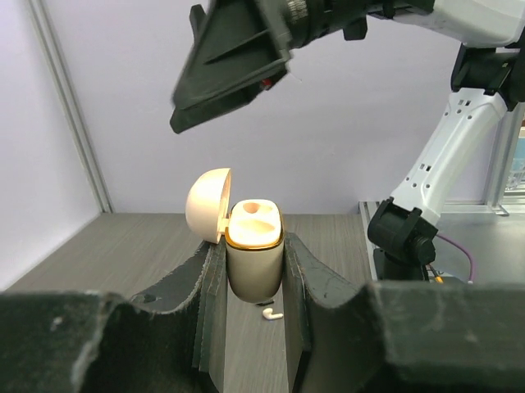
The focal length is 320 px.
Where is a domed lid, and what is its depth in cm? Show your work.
Pixel: (207, 205)
Opposite edges: (204, 240), (209, 170)
Apparent span = sqrt((209 - 204)**2 + (240 - 170)**2) = 70 px
True span ~ 2.7 cm
Distance from the camera = focal length * true span / apparent span = 320 * 2.7 / 70 = 12.3 cm
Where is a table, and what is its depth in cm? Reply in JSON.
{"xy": [123, 246], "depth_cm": 78.4}
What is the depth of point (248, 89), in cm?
29.6
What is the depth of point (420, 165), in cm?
46.3
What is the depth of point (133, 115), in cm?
83.9
